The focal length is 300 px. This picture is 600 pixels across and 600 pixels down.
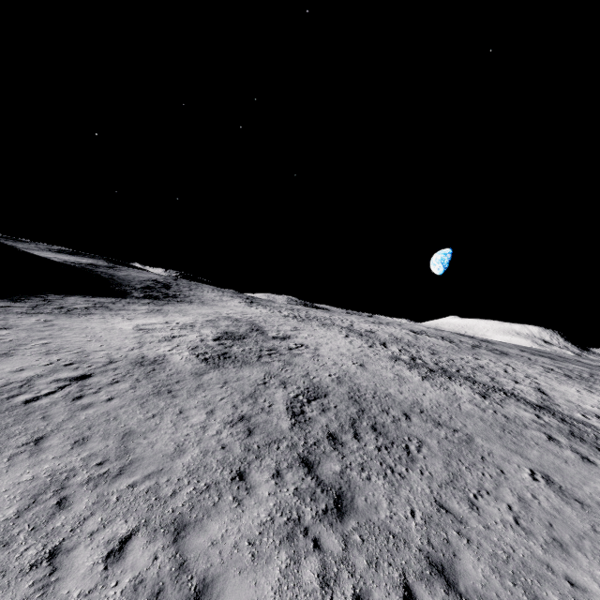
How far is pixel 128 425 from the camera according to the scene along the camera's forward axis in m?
10.0

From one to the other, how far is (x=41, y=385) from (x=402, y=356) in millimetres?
25881

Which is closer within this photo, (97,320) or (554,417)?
(554,417)

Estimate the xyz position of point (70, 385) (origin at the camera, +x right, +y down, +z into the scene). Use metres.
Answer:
(-9.14, 3.42, 11.96)

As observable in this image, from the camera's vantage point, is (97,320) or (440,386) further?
(97,320)

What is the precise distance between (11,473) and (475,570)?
11.1 meters

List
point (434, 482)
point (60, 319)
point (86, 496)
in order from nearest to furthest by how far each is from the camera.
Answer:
point (86, 496)
point (434, 482)
point (60, 319)

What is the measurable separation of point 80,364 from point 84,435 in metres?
6.49

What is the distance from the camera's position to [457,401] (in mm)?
17609

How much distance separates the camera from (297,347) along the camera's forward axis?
25.2m

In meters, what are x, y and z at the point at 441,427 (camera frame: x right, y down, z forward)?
(6.43, 5.83, 13.67)

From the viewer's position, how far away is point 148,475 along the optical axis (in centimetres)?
794

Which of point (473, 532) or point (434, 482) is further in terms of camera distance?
point (434, 482)

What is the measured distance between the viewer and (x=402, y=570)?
646cm

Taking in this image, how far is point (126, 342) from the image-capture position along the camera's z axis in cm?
1898

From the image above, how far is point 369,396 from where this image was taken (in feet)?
53.3

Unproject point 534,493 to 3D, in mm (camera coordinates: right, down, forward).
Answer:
(7694, 6342, 9828)

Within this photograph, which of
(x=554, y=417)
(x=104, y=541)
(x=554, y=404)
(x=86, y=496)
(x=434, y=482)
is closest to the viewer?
(x=104, y=541)

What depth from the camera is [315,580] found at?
5957 millimetres

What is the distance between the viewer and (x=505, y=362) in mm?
35500

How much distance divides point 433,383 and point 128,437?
1833 centimetres

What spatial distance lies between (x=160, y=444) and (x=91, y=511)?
266 centimetres

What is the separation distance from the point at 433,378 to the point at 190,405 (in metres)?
17.4
